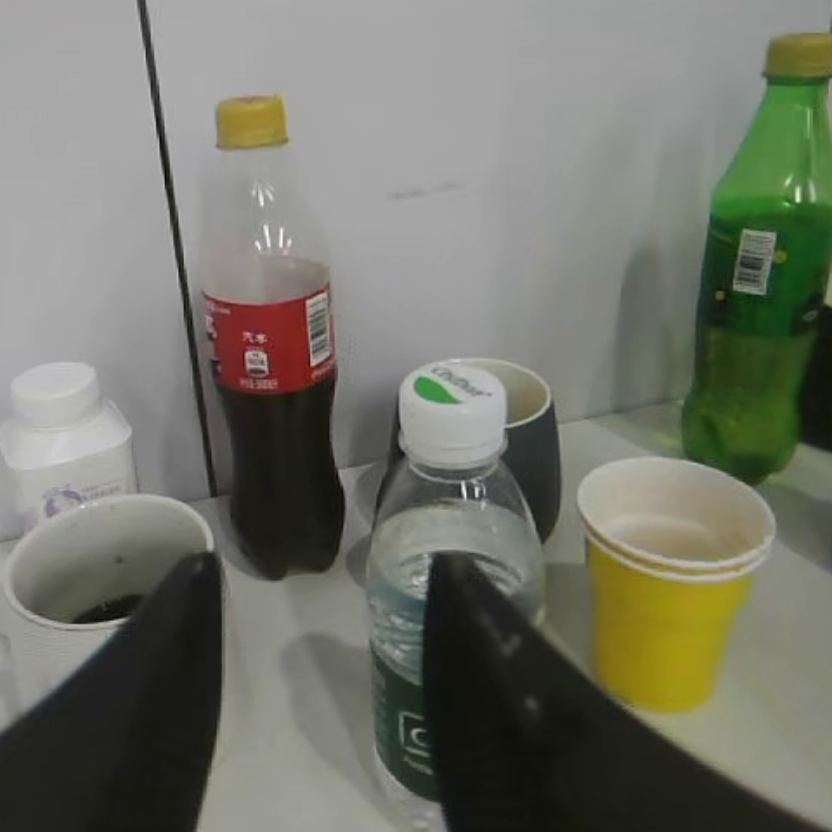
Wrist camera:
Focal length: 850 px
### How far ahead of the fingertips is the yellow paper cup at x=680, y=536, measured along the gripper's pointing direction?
approximately 21.7 cm

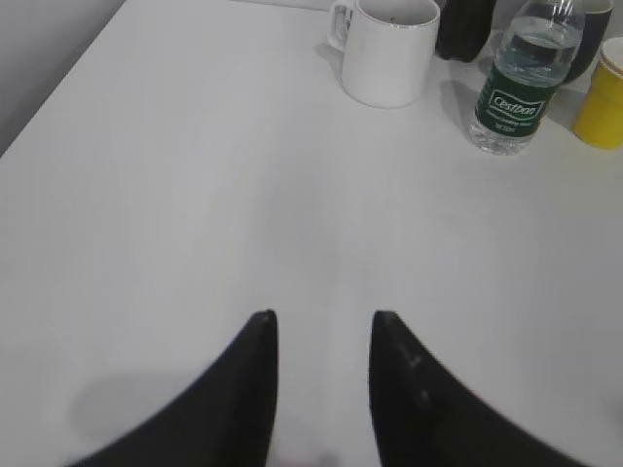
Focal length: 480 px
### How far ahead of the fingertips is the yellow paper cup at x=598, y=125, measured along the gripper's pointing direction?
approximately 35.7 cm

